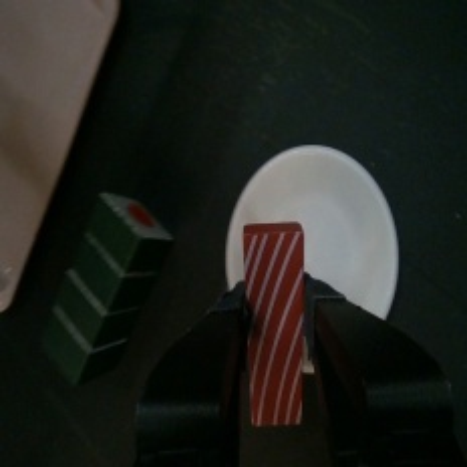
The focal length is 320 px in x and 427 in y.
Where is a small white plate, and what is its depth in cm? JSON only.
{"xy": [347, 218], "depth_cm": 18.9}
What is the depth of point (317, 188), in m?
0.194
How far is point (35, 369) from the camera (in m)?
0.273
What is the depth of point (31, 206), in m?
0.273
